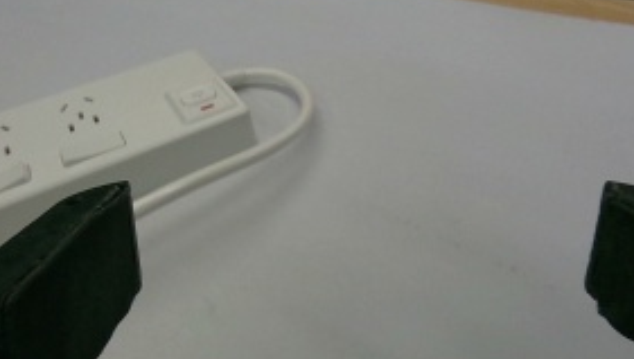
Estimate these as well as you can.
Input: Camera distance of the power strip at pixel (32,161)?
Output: The camera is 9.1 in from the power strip at pixel (32,161).
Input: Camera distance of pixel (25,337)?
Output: The camera is 2.4 in from pixel (25,337).
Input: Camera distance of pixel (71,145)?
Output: The camera is 9.3 in from pixel (71,145).
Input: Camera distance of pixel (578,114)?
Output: The camera is 10.1 in from pixel (578,114).
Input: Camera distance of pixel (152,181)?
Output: The camera is 9.4 in from pixel (152,181).
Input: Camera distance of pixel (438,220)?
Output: The camera is 8.3 in from pixel (438,220).
